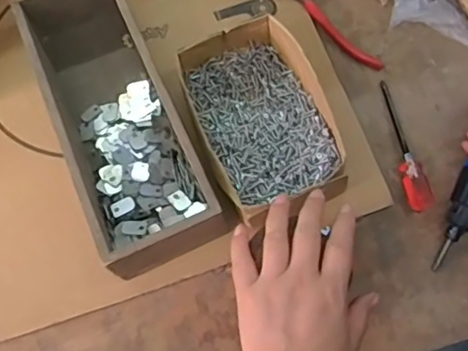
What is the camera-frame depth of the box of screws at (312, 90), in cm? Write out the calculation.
Opposite edges: (248, 22), (316, 186)
Real size across the line of sight ≈ 16.1 cm
Size in pixels = sqrt((316 - 248)^2 + (186 - 22)^2) = 178 px
Focal length ≈ 550 px
Depth = focal length * real size / size in pixels = 550 * 16.1 / 178 = 49.7 cm
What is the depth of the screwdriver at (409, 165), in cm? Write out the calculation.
Opposite edges: (381, 81), (424, 211)
Real size across the line of sight ≈ 13.0 cm
Size in pixels = sqrt((424 - 381)^2 + (211 - 81)^2) = 137 px
Depth = focal length * real size / size in pixels = 550 * 13.0 / 137 = 52.2 cm
